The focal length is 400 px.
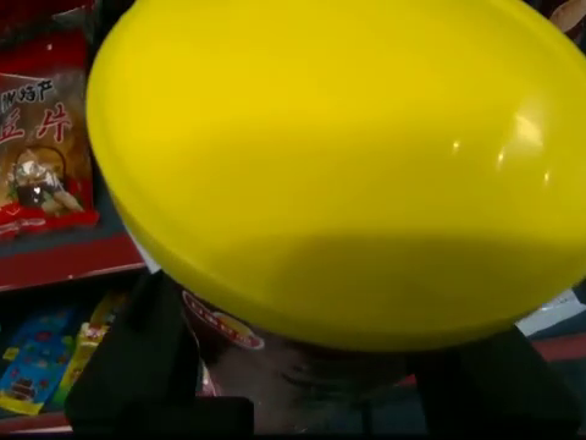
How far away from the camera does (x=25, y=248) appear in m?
0.453

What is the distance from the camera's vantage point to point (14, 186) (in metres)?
0.456

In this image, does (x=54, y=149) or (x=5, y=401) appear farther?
(x=5, y=401)

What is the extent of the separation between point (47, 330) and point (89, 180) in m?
0.522

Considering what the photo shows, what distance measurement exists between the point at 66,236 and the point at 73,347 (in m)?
0.464

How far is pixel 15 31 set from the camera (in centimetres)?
54.7

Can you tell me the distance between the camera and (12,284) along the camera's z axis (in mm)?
445

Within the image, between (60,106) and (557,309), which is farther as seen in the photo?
(557,309)

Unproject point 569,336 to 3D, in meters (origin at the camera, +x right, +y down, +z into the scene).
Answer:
(0.476, 0.202, 0.712)

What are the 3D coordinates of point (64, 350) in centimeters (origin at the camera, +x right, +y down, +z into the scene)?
(-47.0, 26.8, 79.2)

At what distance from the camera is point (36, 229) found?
45.6 centimetres

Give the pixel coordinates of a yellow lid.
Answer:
(368,159)

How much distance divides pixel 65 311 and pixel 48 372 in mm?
138

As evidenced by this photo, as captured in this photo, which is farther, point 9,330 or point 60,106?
point 9,330

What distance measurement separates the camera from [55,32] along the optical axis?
20.82 inches

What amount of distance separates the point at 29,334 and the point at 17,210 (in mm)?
505

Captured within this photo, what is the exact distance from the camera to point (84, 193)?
465 millimetres

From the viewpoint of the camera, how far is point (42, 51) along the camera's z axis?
511 mm
